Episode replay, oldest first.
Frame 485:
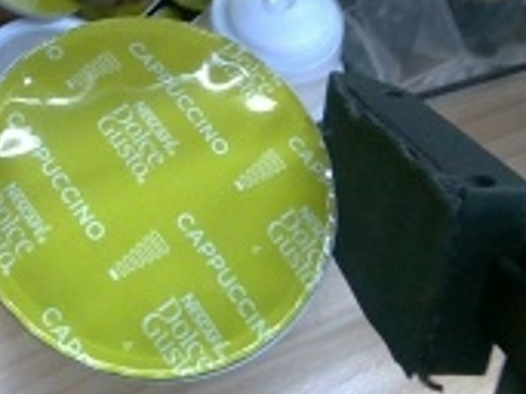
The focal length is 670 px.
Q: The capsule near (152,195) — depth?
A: The capsule near (152,195) is at a depth of 3.3 inches.
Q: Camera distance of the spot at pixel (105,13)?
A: The z-distance from the camera to the spot at pixel (105,13) is 6.8 inches.
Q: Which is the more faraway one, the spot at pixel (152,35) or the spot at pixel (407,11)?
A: Given the spot at pixel (152,35) and the spot at pixel (407,11), the farther one from the lens is the spot at pixel (407,11).
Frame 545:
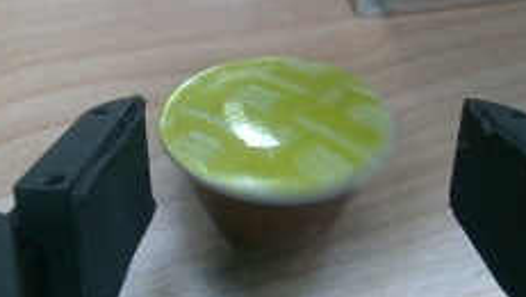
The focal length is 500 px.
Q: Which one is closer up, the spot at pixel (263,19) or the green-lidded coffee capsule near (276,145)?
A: Between the spot at pixel (263,19) and the green-lidded coffee capsule near (276,145), the one more in the foreground is the green-lidded coffee capsule near (276,145).
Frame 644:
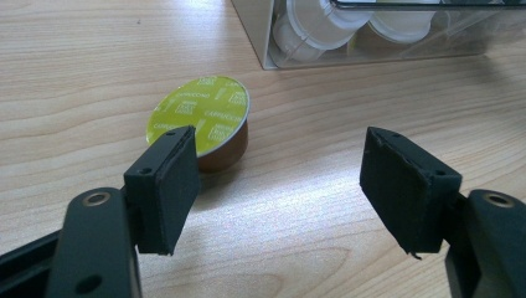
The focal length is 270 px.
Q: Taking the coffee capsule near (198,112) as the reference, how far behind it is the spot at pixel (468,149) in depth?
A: The camera's distance to the spot at pixel (468,149) is greater than its distance to the coffee capsule near (198,112) by 2.9 inches.
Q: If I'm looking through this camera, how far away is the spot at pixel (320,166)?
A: In camera coordinates, the spot at pixel (320,166) has a depth of 6.6 inches.
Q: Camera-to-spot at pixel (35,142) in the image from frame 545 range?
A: The range from the camera to the spot at pixel (35,142) in the image from frame 545 is 5.8 inches.
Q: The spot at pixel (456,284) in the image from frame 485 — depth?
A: The scene depth at the spot at pixel (456,284) in the image from frame 485 is 3.1 inches.
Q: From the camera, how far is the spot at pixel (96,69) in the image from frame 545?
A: The camera sees the spot at pixel (96,69) in the image from frame 545 at a depth of 6.4 inches.
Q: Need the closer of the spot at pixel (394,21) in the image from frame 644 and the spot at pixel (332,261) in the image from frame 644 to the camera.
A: Comparing the spot at pixel (394,21) in the image from frame 644 with the spot at pixel (332,261) in the image from frame 644, the nearer to the camera is the spot at pixel (332,261) in the image from frame 644.
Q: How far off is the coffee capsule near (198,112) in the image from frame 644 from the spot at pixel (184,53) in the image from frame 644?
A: The segment joining the spot at pixel (184,53) in the image from frame 644 and the coffee capsule near (198,112) in the image from frame 644 has a length of 3.7 inches.
